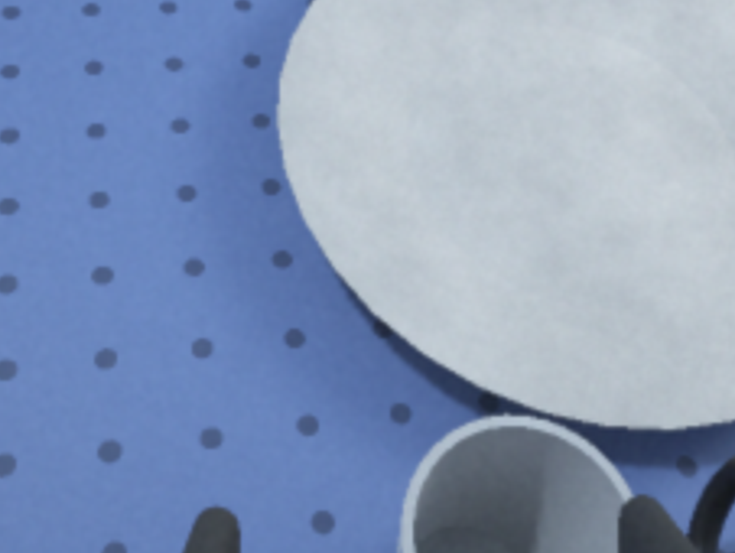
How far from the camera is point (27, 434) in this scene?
31.3cm

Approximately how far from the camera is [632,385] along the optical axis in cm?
33.4

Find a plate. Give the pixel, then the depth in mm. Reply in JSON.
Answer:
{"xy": [587, 170], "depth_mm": 395}

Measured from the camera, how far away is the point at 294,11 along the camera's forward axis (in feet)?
1.382

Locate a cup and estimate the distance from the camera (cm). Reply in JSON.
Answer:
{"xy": [512, 551], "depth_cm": 31.1}

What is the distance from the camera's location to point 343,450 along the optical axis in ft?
1.068

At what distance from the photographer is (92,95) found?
0.383m

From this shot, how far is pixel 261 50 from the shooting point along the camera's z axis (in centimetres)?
40.7
